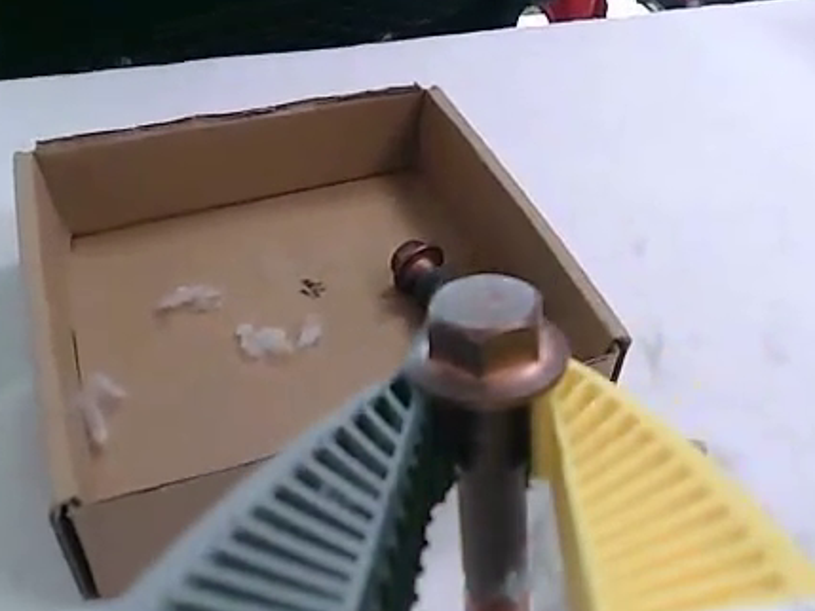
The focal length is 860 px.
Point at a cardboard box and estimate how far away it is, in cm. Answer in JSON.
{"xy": [259, 203], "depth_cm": 36.1}
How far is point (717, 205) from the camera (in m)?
0.398
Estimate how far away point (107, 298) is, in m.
0.318
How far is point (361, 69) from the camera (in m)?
0.480
